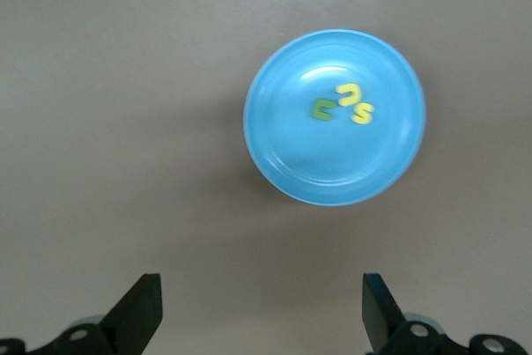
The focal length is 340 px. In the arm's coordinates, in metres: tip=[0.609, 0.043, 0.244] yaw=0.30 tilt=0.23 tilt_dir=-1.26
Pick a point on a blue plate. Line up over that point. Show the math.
Blue plate: at (333, 121)
Spot straight below the gripper: (274, 141)
Gap right in the picture ≈ 0.068 m
Gap up in the picture ≈ 0.021 m
Picture right, in the arm's axes = (cos(yaw), sin(yaw)) = (cos(0.30), sin(0.30)) = (0.955, 0.296)
Picture up, in the arm's axes = (-sin(yaw), cos(yaw)) = (-0.296, 0.955)
Move = gap right × picture right + gap up × picture up = 0.068 × (0.955, 0.296) + 0.021 × (-0.296, 0.955) = (0.059, 0.040) m
Goal = tip + move = (0.609, 0.043) + (0.059, 0.040) = (0.668, 0.083) m
Length of the move = √(0.059² + 0.040²) = 0.071 m
Already lined up (within 0.02 m)? 0.071 ≥ 0.02, so no
